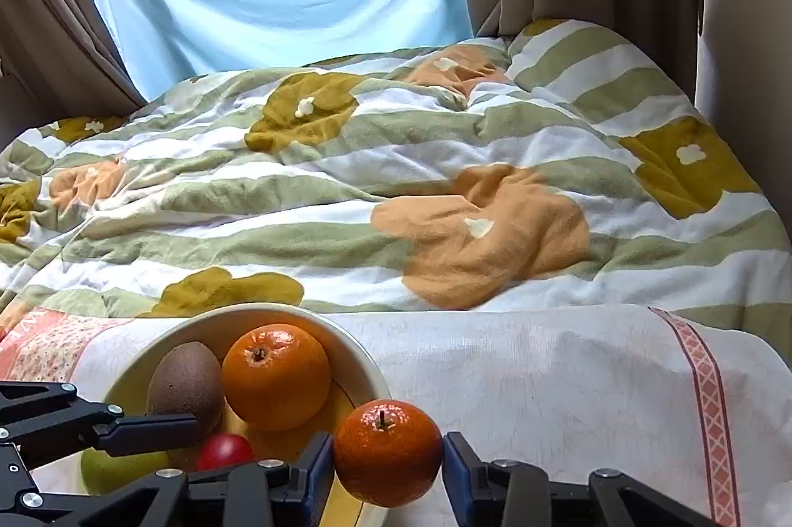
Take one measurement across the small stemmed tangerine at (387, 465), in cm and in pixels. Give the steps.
Real span ≈ 3.3 cm
Edge pixels: (387, 399), (387, 507)
Span in pixels = 507 − 399 = 108 px
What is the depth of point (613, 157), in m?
0.59
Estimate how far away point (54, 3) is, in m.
0.89
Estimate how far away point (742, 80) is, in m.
0.69
